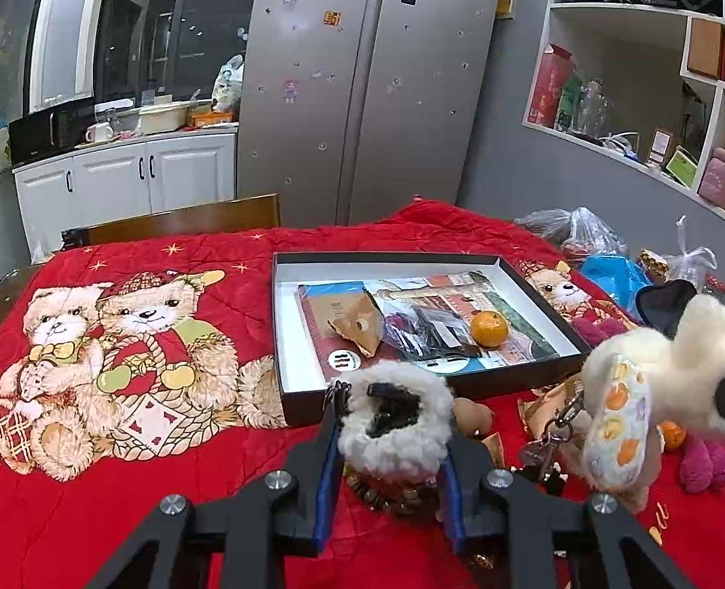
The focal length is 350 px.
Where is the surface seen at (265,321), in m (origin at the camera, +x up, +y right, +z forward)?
(-0.027, -0.100, 0.353)

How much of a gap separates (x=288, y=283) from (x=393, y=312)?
0.438ft

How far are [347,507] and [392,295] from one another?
0.841 ft

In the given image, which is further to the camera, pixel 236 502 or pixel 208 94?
pixel 208 94

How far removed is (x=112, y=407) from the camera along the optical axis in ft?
0.76

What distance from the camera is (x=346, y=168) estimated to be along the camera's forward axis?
1265 millimetres

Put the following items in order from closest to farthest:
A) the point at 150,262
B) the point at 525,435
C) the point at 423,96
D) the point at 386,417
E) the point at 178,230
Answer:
the point at 386,417 < the point at 525,435 < the point at 150,262 < the point at 178,230 < the point at 423,96

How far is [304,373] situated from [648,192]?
891 mm

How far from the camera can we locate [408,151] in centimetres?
127.2

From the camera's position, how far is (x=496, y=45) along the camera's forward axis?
3.587ft

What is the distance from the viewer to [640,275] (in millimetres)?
450

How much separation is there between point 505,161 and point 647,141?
56.9 cm

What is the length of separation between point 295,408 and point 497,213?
1.23m

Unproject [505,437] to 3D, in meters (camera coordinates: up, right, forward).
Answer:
(-0.118, 0.118, 0.258)

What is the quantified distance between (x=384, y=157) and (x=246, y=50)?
653 millimetres

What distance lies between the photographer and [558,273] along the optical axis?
0.52 m

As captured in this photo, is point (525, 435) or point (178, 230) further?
point (178, 230)

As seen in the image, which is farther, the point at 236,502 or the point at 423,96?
the point at 423,96

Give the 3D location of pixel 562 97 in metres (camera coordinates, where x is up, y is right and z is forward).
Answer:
(0.668, 0.638, 0.890)

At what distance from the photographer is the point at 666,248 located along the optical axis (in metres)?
0.60

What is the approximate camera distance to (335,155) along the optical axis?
4.017ft

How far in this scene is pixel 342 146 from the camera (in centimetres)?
121.0

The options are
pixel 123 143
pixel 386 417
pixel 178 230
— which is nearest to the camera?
pixel 386 417
